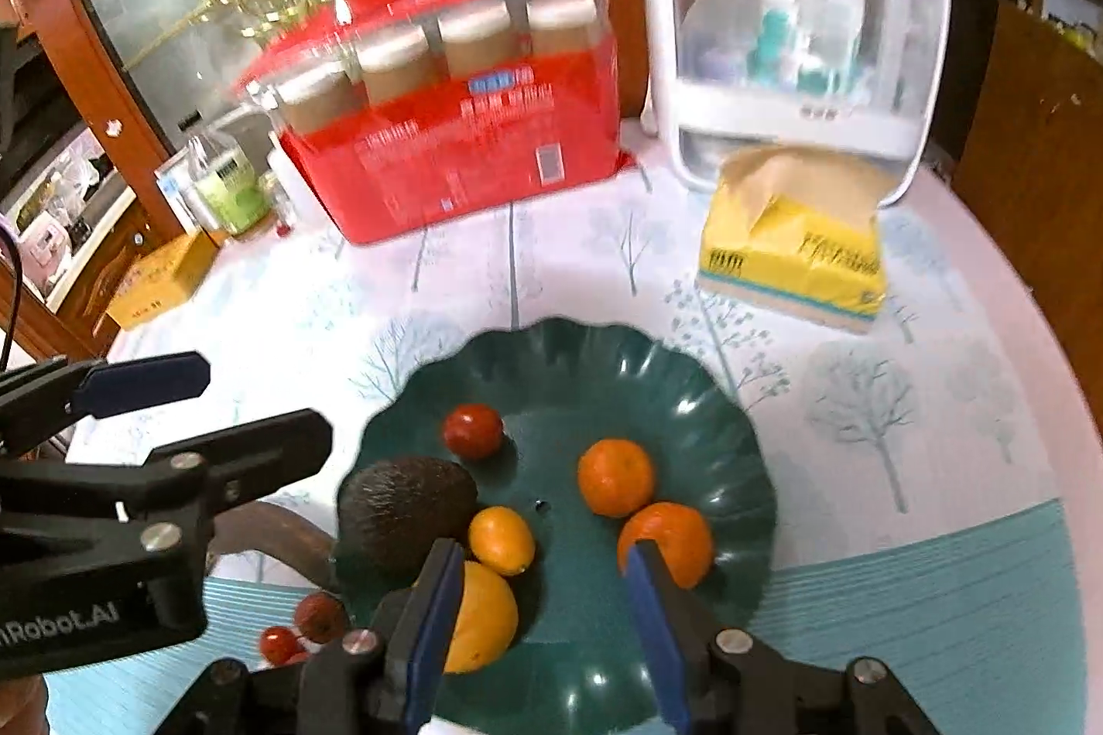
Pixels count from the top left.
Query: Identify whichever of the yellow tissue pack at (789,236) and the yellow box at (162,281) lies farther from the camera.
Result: the yellow box
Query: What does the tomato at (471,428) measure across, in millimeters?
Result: approx. 35 millimeters
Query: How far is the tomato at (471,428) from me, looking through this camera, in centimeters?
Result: approx. 26.3 centimeters
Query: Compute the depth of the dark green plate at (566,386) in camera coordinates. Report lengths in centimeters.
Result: approx. 29.0 centimeters
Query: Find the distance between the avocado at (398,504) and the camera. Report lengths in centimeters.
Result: approx. 22.0 centimeters
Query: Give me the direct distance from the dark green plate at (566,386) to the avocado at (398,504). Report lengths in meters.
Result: approx. 0.126 meters
